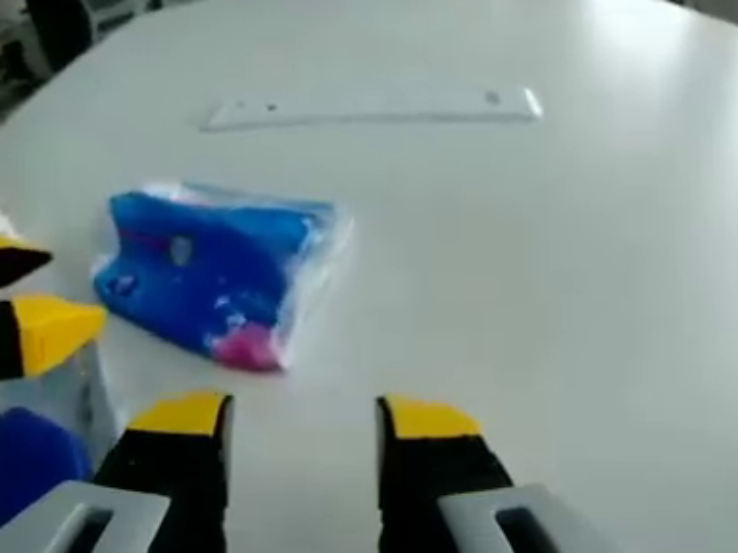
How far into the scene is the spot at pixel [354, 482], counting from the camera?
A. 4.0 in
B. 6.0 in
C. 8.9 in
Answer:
B
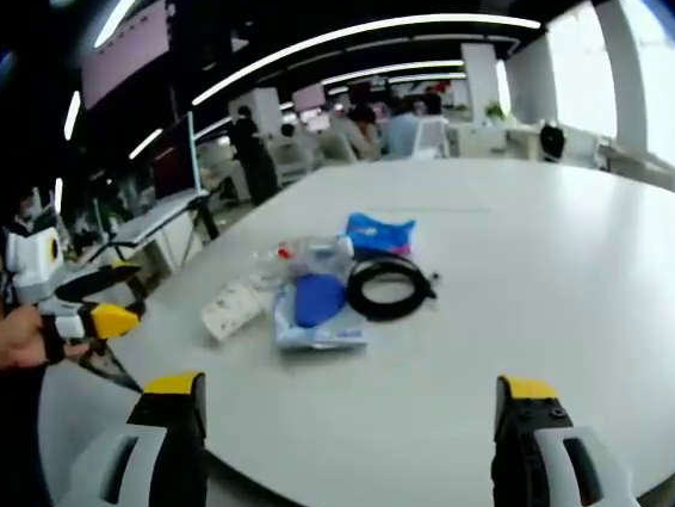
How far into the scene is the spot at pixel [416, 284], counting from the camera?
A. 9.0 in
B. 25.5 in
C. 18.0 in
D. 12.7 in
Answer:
D
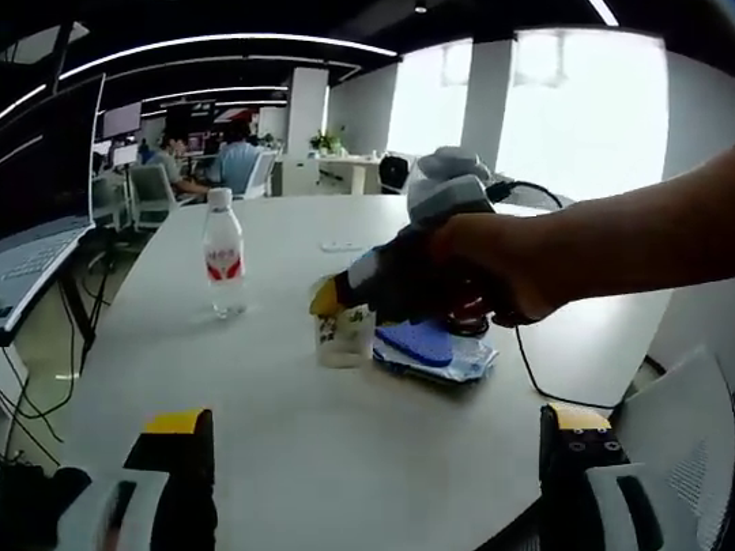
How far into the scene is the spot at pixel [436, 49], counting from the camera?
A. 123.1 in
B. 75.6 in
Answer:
A
